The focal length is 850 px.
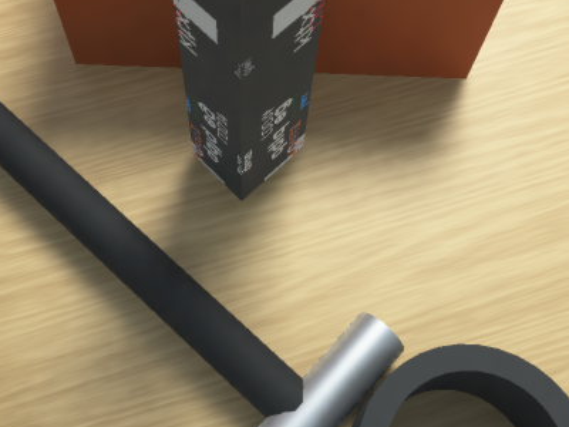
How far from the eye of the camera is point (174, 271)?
0.409m

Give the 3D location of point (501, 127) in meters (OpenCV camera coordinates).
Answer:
(0.118, -0.047, 0.471)

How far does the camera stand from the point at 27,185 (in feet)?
1.397

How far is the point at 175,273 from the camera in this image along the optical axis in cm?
40.8

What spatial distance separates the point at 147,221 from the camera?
1.451 feet

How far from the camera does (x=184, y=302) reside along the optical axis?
402mm

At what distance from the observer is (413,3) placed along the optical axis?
16.35 inches

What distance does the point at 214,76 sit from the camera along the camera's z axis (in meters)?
0.349

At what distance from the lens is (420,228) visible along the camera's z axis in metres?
0.448

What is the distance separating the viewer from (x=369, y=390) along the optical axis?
1.319 ft
